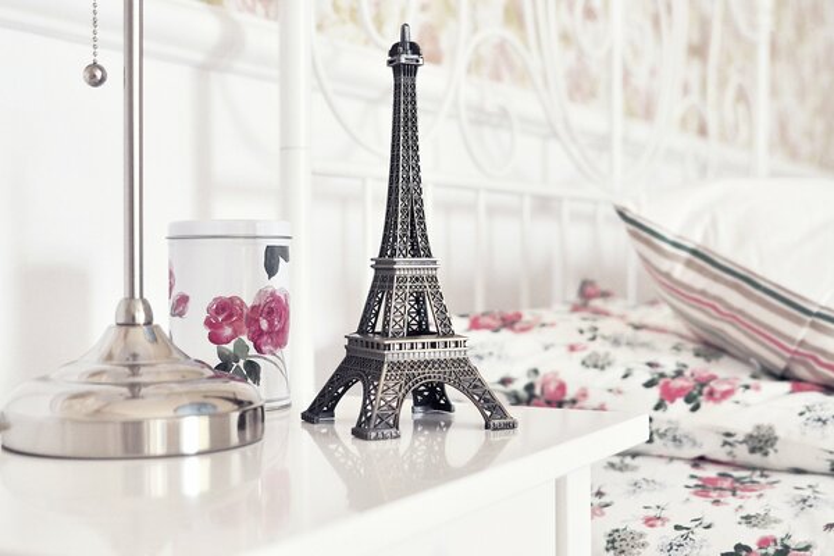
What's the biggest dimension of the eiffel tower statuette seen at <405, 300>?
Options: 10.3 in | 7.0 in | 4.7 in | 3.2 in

10.3 in

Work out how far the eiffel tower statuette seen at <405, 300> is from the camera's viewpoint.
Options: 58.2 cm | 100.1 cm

100.1 cm

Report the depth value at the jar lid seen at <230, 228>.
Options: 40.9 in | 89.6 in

40.9 in

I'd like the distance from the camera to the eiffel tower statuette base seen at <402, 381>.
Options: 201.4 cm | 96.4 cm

96.4 cm

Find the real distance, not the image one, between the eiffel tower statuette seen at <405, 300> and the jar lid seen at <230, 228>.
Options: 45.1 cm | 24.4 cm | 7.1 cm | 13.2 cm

13.2 cm

